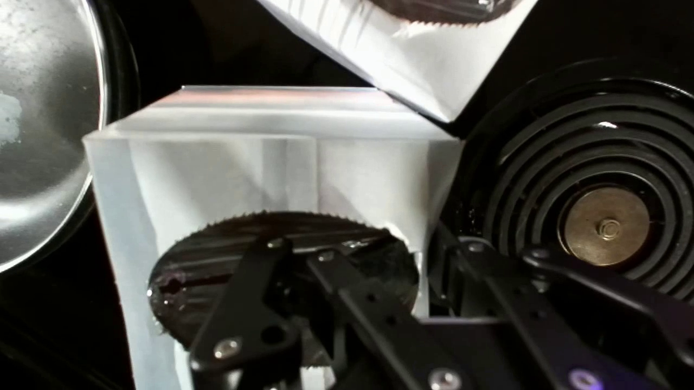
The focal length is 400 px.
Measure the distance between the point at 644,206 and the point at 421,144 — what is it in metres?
0.247

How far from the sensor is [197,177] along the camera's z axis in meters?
0.131

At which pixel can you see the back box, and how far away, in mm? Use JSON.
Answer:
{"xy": [434, 66], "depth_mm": 160}

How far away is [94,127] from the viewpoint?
0.940 ft

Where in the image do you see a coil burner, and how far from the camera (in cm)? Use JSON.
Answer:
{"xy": [591, 213], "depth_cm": 29.2}

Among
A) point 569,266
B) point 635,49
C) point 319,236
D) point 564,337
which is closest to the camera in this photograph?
point 564,337

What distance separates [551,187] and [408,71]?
0.188m

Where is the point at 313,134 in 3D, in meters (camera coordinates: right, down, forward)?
(-0.012, -0.021, 0.133)

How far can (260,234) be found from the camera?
14.1 centimetres

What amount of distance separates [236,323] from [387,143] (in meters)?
0.073

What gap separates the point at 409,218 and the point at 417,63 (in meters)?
0.064

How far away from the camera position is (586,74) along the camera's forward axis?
0.916 ft

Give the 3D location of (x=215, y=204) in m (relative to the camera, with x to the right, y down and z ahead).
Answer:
(-0.046, 0.003, 0.135)

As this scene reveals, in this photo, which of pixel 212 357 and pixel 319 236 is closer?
pixel 212 357

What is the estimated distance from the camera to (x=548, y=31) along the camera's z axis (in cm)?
27.7

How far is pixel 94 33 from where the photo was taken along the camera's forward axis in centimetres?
21.3

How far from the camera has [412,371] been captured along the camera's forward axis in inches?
2.80

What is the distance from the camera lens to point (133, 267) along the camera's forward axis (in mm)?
143

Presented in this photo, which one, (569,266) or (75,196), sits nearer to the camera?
(569,266)
